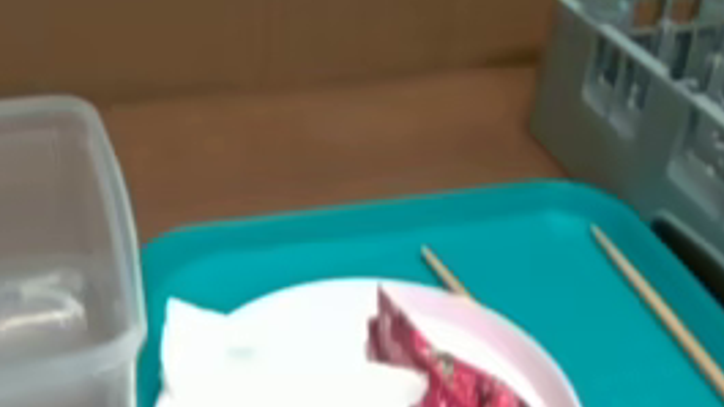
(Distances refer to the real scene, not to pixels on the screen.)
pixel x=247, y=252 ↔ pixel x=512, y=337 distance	16.0 cm
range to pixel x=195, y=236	49.1 cm
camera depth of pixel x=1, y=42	60.0 cm
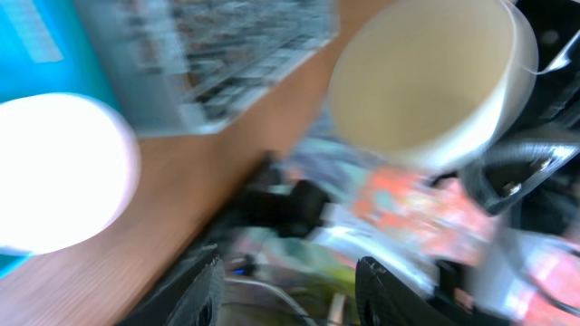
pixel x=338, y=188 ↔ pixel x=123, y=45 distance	90.0 cm
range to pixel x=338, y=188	108.0 cm
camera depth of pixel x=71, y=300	28.4 cm
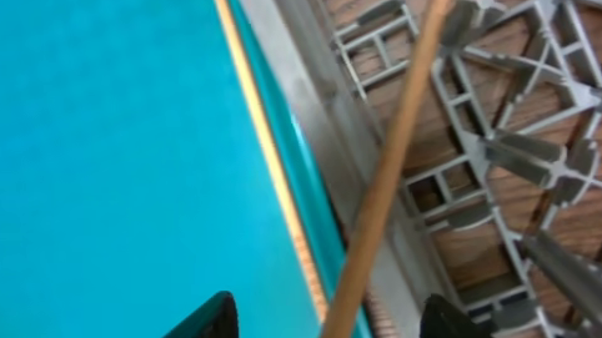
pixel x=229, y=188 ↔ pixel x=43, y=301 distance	15.9 cm
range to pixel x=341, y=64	20.1 cm
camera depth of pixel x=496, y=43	19.0 cm
